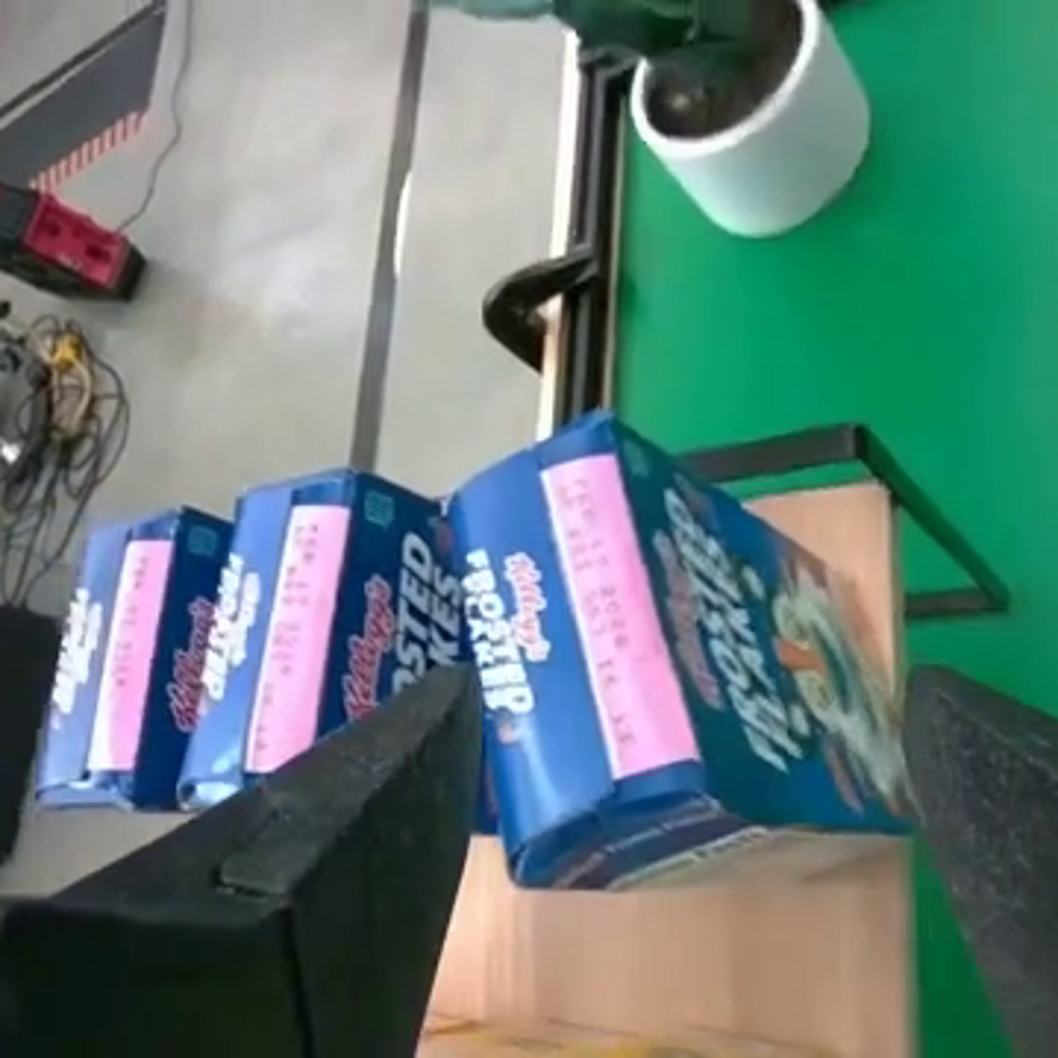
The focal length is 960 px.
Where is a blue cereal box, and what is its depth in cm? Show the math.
Pixel: (133, 656)
Endpoints: (107, 804), (159, 515)
Span in pixels = √((159 − 107)² + (804 − 515)²) = 294 px
Actual span ≈ 6.9 cm
Depth = focal length × actual span / span in pixels = 960 × 6.9 / 294 = 22.5 cm
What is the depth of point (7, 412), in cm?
278.5
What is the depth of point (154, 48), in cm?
306.3
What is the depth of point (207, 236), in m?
2.529
